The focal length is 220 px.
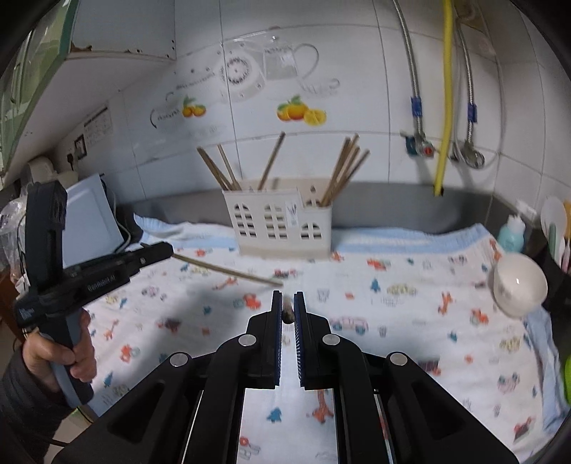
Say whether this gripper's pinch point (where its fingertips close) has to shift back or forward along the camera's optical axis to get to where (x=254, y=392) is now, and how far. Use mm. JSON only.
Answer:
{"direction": "forward", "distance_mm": 82}

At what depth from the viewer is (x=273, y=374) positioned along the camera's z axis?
65mm

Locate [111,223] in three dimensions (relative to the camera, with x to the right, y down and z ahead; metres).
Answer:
(-0.523, -0.059, 0.512)

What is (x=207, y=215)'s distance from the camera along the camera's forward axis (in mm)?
520

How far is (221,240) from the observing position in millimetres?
501

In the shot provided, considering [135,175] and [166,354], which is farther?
[135,175]

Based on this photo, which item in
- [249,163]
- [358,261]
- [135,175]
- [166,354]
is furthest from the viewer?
[135,175]

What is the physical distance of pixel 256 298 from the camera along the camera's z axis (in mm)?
344

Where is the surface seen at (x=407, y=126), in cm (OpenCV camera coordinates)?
(25.2, -24.0, 35.5)

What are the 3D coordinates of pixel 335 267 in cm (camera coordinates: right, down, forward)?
(9.2, 4.4, 38.8)

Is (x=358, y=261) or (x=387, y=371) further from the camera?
(x=358, y=261)

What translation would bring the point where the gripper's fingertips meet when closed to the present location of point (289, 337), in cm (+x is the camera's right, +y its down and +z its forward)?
(0.6, 8.9, 14.4)

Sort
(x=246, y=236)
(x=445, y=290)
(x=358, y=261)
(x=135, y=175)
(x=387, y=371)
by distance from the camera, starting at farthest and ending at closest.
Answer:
1. (x=135, y=175)
2. (x=246, y=236)
3. (x=358, y=261)
4. (x=445, y=290)
5. (x=387, y=371)

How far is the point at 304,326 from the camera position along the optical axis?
0.089 metres

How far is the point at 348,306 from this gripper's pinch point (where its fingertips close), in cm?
21.1

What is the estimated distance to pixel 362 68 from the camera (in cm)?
30.9

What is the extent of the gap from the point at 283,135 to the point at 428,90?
0.334m

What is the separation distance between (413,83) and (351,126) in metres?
0.163

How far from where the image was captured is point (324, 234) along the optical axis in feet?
1.264

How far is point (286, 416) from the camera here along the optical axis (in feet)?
0.601

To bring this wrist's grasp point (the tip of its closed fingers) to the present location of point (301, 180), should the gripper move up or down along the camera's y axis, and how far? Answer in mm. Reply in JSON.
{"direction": "up", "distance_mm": 151}

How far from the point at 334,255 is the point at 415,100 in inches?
13.83

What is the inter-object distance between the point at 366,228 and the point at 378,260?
0.102 m

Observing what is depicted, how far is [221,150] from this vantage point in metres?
0.452

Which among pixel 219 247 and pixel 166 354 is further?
pixel 219 247

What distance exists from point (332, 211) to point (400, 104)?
28.3 cm

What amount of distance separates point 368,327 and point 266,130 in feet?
1.342
